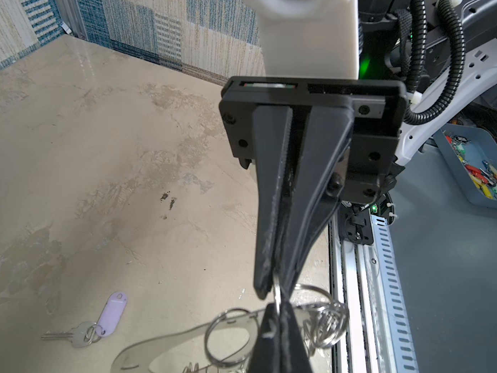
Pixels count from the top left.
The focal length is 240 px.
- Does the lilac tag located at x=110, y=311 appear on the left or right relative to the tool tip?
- Left
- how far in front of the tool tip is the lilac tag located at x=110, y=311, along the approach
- 137 mm
